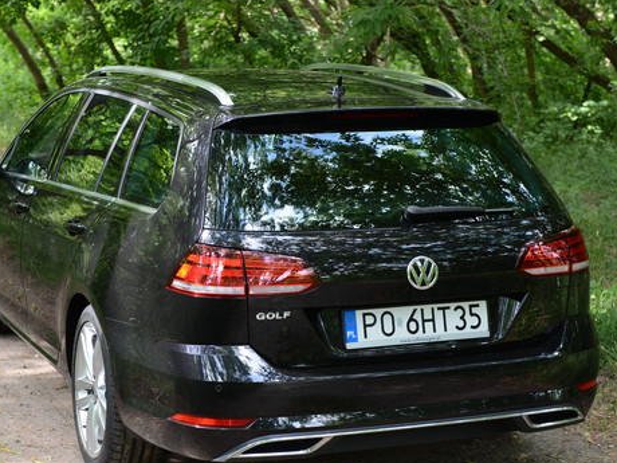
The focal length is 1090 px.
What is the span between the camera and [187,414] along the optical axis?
4.04 m

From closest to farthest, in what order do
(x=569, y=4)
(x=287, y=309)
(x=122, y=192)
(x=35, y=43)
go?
(x=287, y=309) < (x=122, y=192) < (x=569, y=4) < (x=35, y=43)

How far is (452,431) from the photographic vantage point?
420 centimetres

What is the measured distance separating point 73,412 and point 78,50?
10.3 metres

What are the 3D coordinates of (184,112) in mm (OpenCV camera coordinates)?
(-518, -498, 4539)

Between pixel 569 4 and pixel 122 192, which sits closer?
pixel 122 192

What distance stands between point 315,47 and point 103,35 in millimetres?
4692

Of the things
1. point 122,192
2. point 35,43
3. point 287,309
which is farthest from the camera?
point 35,43

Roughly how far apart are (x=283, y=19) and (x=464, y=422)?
7.75 m

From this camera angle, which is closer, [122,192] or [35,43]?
[122,192]

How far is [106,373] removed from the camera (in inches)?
179

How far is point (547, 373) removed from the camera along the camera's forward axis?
432 cm

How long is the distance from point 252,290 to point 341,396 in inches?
20.1

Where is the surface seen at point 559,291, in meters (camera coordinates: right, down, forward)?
(1.00, 0.24, 4.37)

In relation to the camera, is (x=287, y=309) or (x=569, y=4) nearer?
(x=287, y=309)

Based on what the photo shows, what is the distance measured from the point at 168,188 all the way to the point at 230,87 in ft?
2.17

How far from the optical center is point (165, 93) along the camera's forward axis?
16.1ft

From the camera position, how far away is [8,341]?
7032 millimetres

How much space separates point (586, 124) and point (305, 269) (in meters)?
11.5

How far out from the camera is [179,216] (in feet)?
13.6

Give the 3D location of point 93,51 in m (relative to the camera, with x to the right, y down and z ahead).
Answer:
(-2.93, -2.45, 14.78)

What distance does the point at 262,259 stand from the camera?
3941mm

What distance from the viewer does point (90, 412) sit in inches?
191
